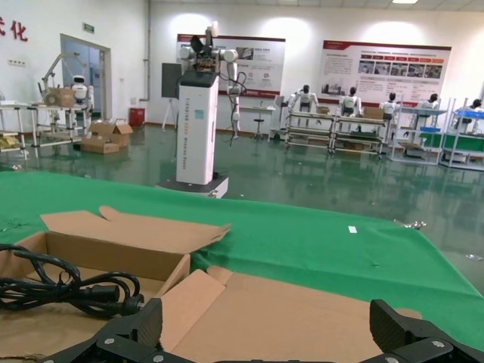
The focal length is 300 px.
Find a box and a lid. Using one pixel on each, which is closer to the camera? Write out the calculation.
Box: pixel (372, 113), depth ≈ 594.4 cm
Lid: pixel (153, 234), depth ≈ 56.9 cm
Depths: 56.9 < 594.4
Closer to the camera: lid
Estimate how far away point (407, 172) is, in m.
4.993
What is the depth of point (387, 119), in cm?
573.3
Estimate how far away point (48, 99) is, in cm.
455.8
